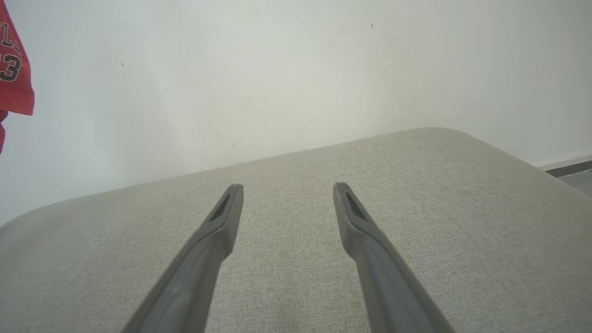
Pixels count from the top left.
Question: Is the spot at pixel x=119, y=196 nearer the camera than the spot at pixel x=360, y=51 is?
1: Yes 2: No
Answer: 1

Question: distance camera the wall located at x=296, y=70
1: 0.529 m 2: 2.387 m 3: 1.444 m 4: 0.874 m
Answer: 1

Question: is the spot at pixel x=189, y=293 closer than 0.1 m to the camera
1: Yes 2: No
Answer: 1

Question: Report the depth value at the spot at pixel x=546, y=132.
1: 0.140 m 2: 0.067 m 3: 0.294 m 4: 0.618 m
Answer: 4

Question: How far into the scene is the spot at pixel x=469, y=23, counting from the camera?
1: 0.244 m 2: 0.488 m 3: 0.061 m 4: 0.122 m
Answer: 2

